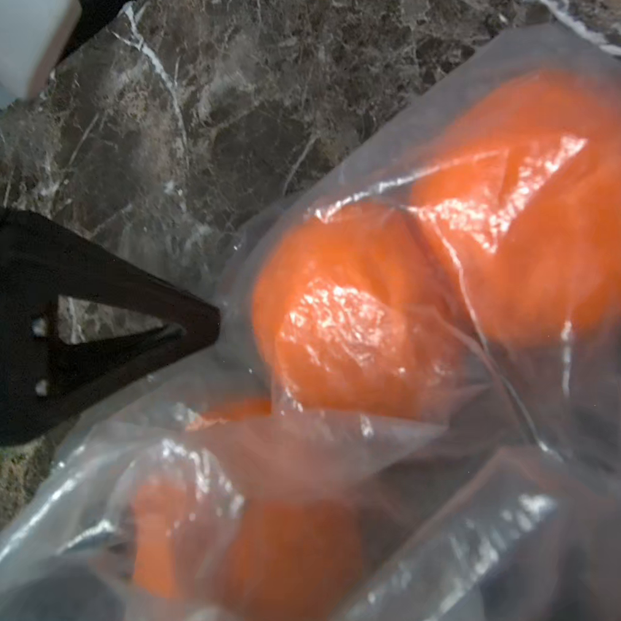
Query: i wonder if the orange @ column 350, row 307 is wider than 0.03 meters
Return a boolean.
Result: true
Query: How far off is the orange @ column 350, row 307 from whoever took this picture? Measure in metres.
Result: 0.130 meters
